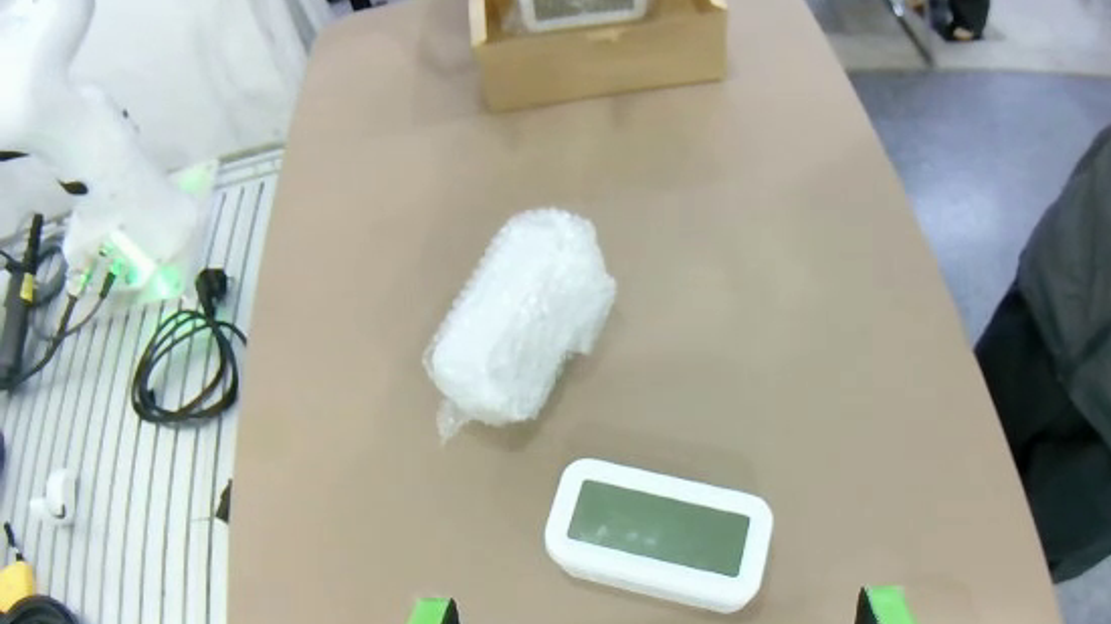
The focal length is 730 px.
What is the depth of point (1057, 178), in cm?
186.9
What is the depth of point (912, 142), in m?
1.91
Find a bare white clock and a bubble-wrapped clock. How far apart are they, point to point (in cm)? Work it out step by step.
Bare white clock: pixel (659, 534), depth ≈ 44.4 cm
Bubble-wrapped clock: pixel (524, 320), depth ≈ 48.1 cm
Offset in the image plane ≈ 16.2 cm
Depth offset = 48.1 − 44.4 = 3.7 cm
Straight-line distance = √(offset in the image plane² + depth offset²) = √(16.2² + 3.7²) = 16.6 cm
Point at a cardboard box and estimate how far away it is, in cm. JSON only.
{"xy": [596, 61], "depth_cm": 65.3}
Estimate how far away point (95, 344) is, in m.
0.76
